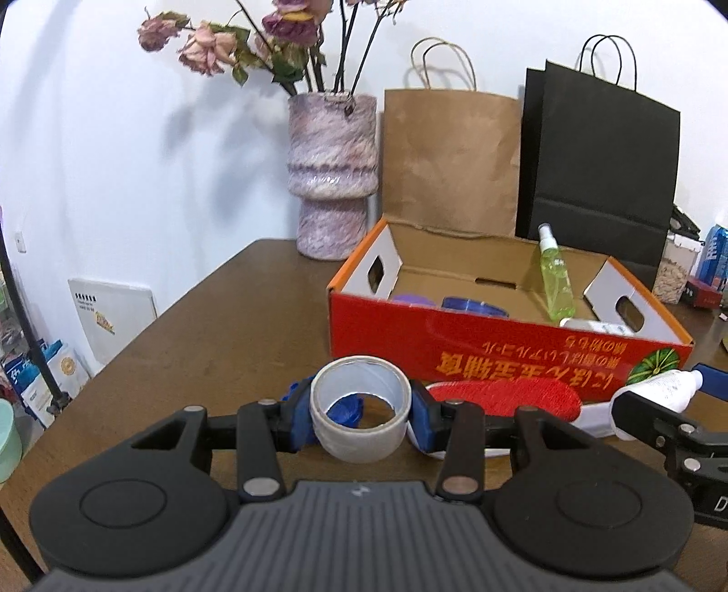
Of the tape roll seen at (360, 408) and the surface at (187, 191), the more distant from the viewpoint is the surface at (187, 191).
Measured point to point, the surface at (187, 191) and the brown bag seen at (451, 160) are 51.1 centimetres apart.
The segment joining the box seen at (501, 351) and the tape roll seen at (360, 408) has a length of 11.1 centimetres.
